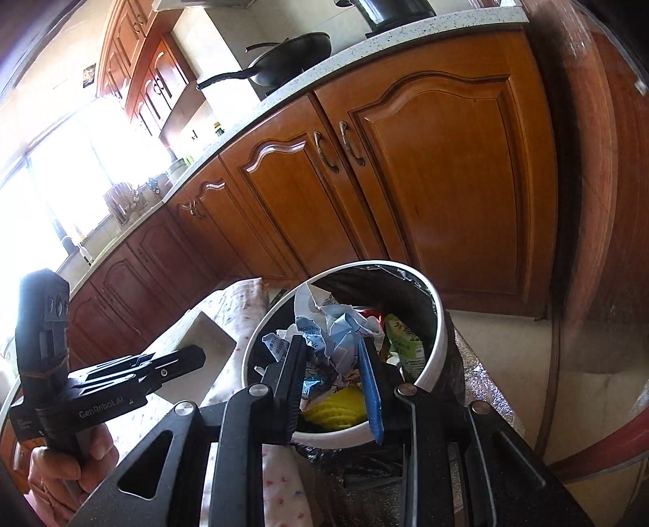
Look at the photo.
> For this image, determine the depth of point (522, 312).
552 mm
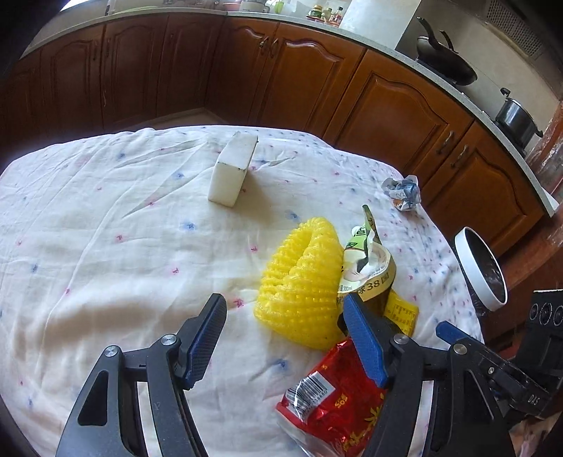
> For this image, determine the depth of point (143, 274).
170 mm
